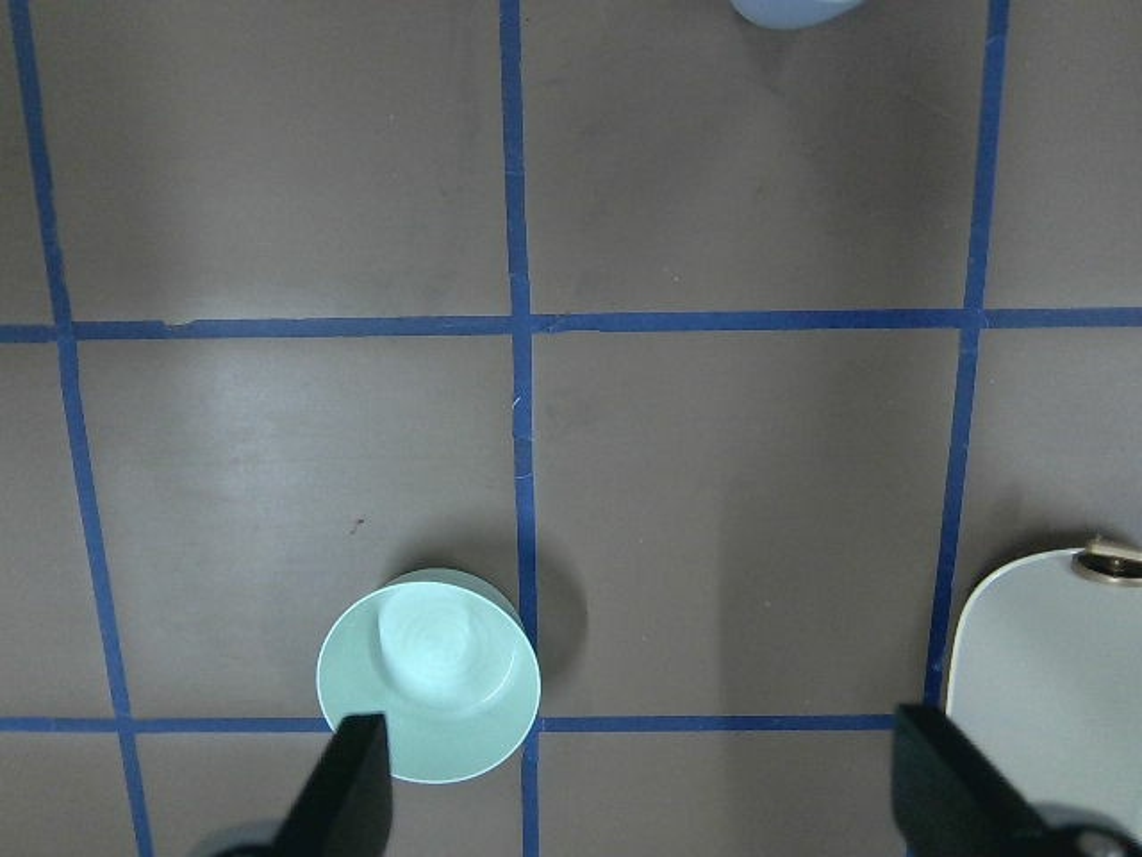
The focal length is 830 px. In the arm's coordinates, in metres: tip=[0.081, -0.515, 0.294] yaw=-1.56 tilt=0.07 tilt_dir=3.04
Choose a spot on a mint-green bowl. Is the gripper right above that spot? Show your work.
Mint-green bowl: pixel (429, 679)
Going straight down, the gripper lands at: (604, 440)
Offset right in the picture ≈ -0.107 m
Offset up in the picture ≈ -0.145 m
Picture right, in the arm's axes = (cos(yaw), sin(yaw)) = (cos(-1.56), sin(-1.56)) = (0.011, -1.000)
Picture up, in the arm's axes = (-sin(yaw), cos(yaw)) = (1.000, 0.011)
Move = offset right · picture right + offset up · picture up = -0.107 · (0.011, -1.000) + (-0.145) · (1.000, 0.011) = (-0.146, 0.105) m
New position = tip + move = (0.081, -0.515) + (-0.146, 0.105) = (-0.065, -0.410) m
Length of the move = √((-0.146)² + 0.105²) = 0.180 m
Lined up (within 0.02 m)? 0.180 ≥ 0.02, so no
